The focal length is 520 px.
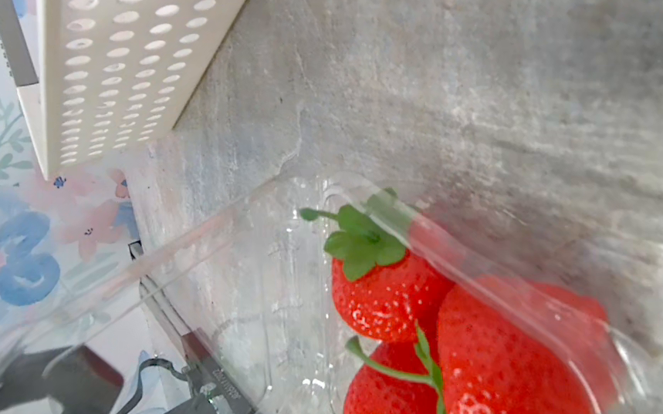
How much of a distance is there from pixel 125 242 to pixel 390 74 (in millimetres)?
582

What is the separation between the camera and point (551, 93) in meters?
0.12

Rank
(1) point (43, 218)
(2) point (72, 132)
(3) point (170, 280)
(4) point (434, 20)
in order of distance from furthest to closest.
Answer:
(1) point (43, 218)
(3) point (170, 280)
(2) point (72, 132)
(4) point (434, 20)

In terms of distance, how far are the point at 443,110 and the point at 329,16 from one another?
62 mm

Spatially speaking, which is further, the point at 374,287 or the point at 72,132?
the point at 72,132

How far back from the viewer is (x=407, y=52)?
15.6 centimetres

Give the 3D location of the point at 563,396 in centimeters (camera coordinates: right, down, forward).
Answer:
(5.4, 4.0, 11.8)

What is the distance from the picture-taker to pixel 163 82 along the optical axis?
0.28 meters

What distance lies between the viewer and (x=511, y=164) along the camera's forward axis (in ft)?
0.44

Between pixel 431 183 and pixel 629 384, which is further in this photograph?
pixel 431 183

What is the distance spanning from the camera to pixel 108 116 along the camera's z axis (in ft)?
0.97

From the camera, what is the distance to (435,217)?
0.551ft

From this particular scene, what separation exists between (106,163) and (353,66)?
1.737 feet

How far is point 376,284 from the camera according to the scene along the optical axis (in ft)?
0.50

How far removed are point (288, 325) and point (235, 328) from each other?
95 mm

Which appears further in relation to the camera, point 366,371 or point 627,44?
point 366,371

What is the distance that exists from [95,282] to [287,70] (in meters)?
0.54

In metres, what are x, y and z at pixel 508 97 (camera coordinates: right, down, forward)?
(0.046, -0.027, 0.129)

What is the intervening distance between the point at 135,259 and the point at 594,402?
2.004 feet

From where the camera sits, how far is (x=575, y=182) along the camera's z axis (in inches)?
4.71

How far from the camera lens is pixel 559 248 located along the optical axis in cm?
12.9

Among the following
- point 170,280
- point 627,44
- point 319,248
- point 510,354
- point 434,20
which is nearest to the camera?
point 627,44

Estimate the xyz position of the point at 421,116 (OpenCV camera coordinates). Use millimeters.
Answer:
(29, -27, 160)
